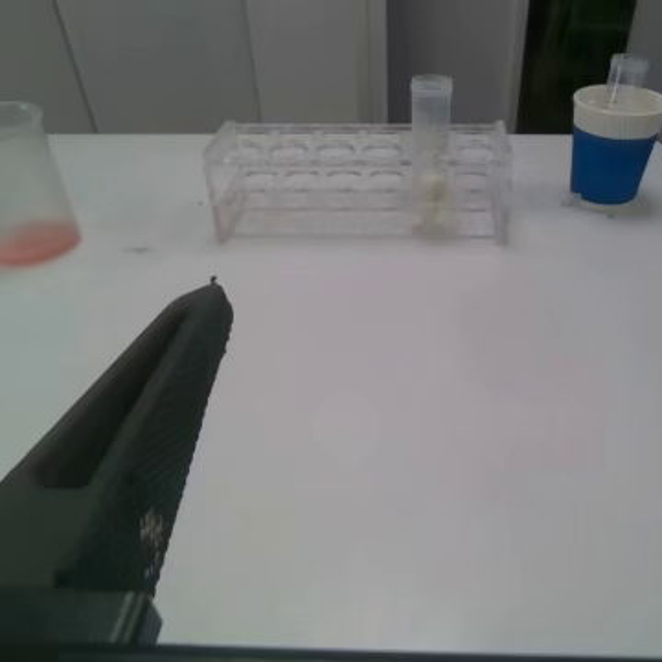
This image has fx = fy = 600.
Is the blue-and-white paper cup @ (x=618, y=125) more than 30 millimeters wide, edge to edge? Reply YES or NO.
YES
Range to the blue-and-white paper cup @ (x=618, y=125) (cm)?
47.6
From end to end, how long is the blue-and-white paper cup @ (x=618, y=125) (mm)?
97
